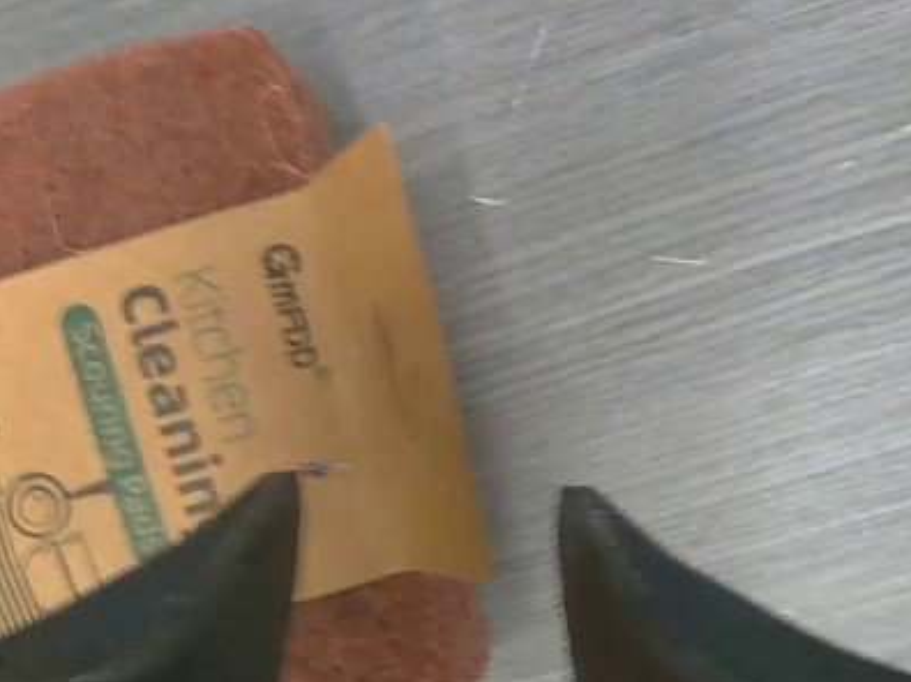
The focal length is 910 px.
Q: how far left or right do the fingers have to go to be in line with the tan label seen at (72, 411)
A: The lateral move that lines the hand up with the tan label is 67 mm left.
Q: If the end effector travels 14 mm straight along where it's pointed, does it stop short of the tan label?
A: yep
